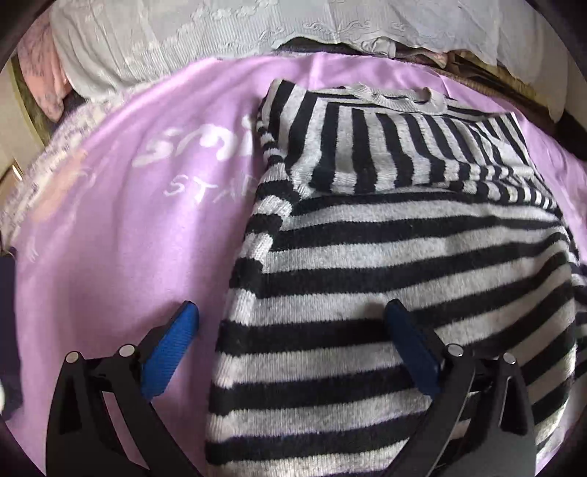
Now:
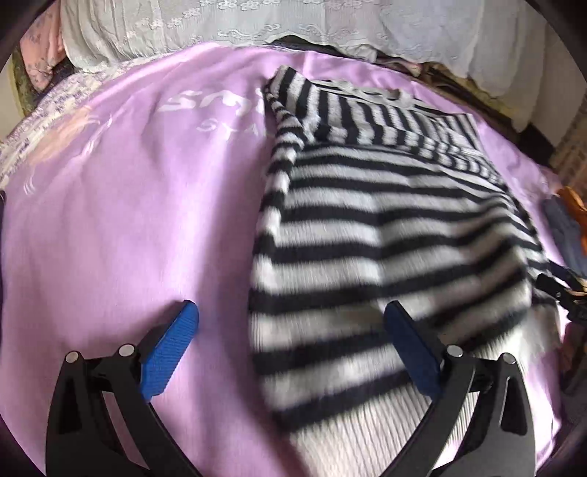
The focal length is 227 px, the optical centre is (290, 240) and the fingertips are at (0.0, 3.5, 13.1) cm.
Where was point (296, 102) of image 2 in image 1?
[288, 133]
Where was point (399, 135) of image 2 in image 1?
[434, 169]
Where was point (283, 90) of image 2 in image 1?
[274, 115]
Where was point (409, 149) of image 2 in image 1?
[447, 185]
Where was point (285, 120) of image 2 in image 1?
[268, 171]
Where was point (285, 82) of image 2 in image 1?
[278, 103]
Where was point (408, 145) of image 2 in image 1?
[446, 181]
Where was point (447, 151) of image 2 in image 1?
[494, 177]
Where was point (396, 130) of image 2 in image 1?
[430, 159]
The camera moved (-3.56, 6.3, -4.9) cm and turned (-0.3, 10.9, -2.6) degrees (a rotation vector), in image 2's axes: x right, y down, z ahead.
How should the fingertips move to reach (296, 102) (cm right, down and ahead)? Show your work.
Match in image 1: (288, 133)
Lens distortion: large, but it mostly cancels out here
With the camera's turn undone = (288, 133) rotated by (0.3, -10.9, 2.6) degrees = (249, 129)
Disparity in x = 249 - 296 = -47 px
Pixels from centre = 249 - 290 = -41 px
Depth = (focal length · move right - pixels from centre · move ahead) / disparity = (227 · (-3.56) - (-41) · (-4.9)) / (-47) = (-808.12 - 200.9) / (-47) = -1009.02 / (-47) = 21.5 cm
Right of the camera ≈ 0.6 cm
Down from the camera ≈ -15.2 cm
From the fingertips = (right, down, depth) - fingertips = (0.6, -15.2, 21.5) - (0.0, 3.5, 13.1) = (0.6, -18.7, 8.4) cm
Is that point where the fingertips would close? no
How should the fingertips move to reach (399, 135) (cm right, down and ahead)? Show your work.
Match in image 1: (434, 169)
Lens distortion: too large to triangulate
Depth by eye ≈ 20.7 cm
Right of the camera ≈ 11.8 cm
Down from the camera ≈ -11.5 cm
From the fingertips = (right, down, depth) - fingertips = (11.8, -11.5, 20.7) - (0.0, 3.5, 13.1) = (11.8, -15.0, 7.6) cm
Is that point where the fingertips would close? no
